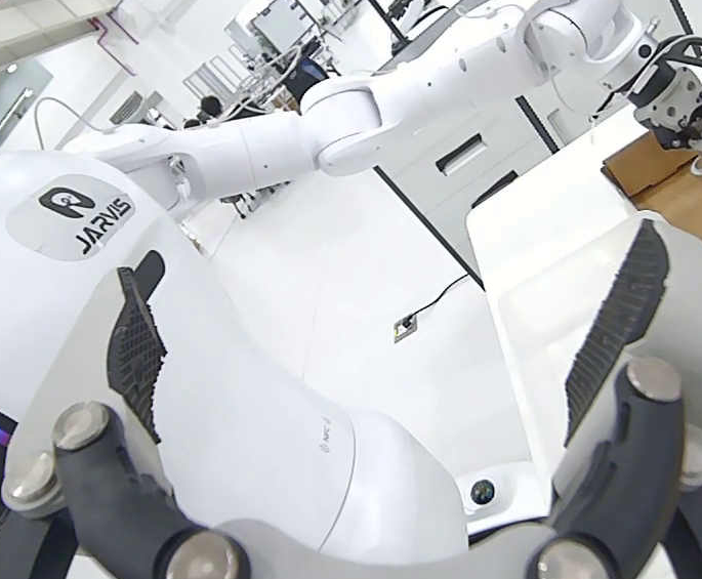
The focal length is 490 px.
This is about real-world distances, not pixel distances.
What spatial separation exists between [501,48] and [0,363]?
1.704 feet

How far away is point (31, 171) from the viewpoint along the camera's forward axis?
36.7cm

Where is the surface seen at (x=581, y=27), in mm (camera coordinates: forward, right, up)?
(483, 243, 281)

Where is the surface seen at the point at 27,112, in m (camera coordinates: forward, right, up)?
(5.643, -3.716, 1.997)

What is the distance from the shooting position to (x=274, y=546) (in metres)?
0.064

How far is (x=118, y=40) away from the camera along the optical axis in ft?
19.459

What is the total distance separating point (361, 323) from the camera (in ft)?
8.857

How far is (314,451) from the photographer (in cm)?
47.4

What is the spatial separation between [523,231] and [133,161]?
23.54 inches

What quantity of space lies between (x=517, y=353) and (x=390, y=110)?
0.318 metres

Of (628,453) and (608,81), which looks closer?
(628,453)

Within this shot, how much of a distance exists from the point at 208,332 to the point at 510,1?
0.470 m

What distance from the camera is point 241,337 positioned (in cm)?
47.2

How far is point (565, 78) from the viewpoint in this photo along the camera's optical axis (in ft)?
3.126

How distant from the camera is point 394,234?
308.2 cm

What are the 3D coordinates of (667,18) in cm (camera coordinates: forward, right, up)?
(89.7, 64.7, 55.5)

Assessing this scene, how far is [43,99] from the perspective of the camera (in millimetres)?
5614

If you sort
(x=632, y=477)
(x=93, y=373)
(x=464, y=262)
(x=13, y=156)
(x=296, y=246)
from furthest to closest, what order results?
(x=296, y=246), (x=464, y=262), (x=13, y=156), (x=93, y=373), (x=632, y=477)

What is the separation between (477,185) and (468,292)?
3.609 feet

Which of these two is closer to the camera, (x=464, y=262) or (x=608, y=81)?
(x=608, y=81)

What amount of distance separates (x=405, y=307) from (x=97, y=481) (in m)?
2.404

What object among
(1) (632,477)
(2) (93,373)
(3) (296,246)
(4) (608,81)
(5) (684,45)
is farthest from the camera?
(3) (296,246)

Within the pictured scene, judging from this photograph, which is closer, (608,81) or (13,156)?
(13,156)
